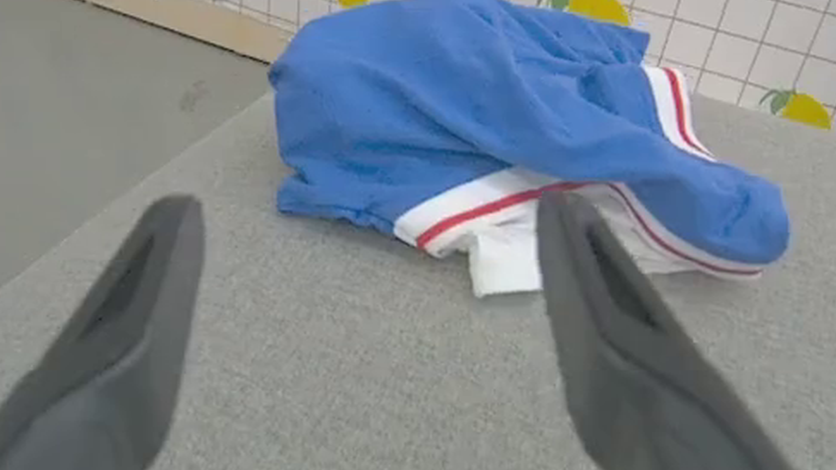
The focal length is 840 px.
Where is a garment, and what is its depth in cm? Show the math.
Pixel: (461, 98)
Edge pixels: (270, 77), (788, 230)
Apparent size = sqrt((788 - 270)^2 + (230 - 77)^2) = 540 px
True size: about 22.3 cm
Depth = focal length * true size / apparent size = 840 * 22.3 / 540 = 34.7 cm
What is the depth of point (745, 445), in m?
0.069
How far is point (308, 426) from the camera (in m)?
0.280
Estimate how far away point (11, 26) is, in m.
1.373
